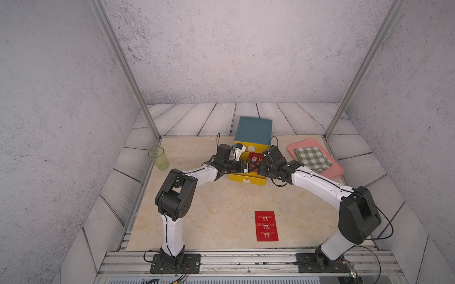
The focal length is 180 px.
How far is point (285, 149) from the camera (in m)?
1.161
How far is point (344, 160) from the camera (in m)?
1.109
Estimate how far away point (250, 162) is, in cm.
84.5
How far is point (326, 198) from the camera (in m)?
0.518
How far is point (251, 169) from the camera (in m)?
0.846
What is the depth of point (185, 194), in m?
0.525
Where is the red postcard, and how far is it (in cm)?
(266, 228), 84.2 cm
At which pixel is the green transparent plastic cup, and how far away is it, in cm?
(162, 164), 103.6 cm
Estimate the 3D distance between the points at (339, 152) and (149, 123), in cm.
126.3
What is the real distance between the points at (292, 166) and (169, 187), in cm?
42.0
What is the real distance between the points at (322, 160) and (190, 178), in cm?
85.5
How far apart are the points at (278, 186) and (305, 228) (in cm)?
29.8
